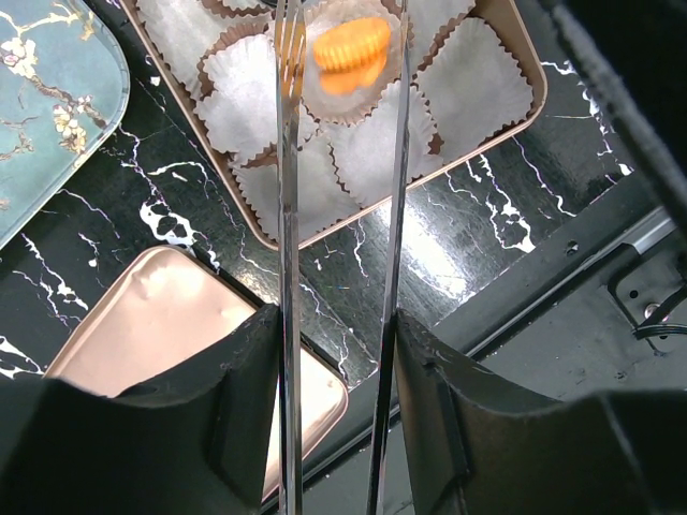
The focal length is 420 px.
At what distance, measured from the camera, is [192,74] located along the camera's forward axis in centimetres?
25.2

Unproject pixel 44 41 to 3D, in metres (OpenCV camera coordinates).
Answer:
(-0.195, -0.143, 0.269)

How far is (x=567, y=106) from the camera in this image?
0.28m

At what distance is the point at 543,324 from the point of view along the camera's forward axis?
30.8 cm

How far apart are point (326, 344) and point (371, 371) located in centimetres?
4.0

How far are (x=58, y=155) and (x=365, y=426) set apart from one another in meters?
0.29

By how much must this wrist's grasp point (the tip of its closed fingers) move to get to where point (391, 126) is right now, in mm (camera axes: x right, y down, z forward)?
(31, -104, 112)

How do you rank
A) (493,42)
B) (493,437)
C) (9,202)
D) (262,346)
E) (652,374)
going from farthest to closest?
(652,374), (9,202), (493,42), (262,346), (493,437)

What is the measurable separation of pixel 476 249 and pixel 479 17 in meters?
0.15

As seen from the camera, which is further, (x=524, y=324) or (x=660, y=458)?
(x=524, y=324)

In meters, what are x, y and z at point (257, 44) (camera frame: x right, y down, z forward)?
(-0.054, -0.133, 0.255)

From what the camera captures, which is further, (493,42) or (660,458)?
(493,42)

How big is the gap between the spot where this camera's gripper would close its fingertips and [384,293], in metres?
0.16

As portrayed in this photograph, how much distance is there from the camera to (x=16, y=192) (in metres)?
0.29

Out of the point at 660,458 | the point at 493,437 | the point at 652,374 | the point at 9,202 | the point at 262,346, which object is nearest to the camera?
the point at 660,458

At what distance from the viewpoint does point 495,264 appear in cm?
30.1

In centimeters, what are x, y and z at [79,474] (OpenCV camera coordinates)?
(-2.6, 2.1, 4.1)

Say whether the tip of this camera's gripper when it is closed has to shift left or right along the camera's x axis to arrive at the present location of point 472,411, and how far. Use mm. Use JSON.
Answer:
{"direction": "right", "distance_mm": 20}

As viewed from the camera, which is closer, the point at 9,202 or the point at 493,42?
the point at 493,42

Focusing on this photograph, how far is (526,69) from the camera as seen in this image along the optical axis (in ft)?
0.78

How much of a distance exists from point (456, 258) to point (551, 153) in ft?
0.32

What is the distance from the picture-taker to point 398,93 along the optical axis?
25.6 centimetres

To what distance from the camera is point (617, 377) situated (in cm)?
31.0

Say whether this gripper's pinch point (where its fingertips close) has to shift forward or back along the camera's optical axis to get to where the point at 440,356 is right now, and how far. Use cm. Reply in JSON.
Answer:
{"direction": "back", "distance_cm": 5.1}

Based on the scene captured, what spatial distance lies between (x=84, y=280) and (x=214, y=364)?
26.7 cm

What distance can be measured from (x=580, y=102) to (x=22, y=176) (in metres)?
0.39

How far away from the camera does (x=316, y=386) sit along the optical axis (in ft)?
1.03
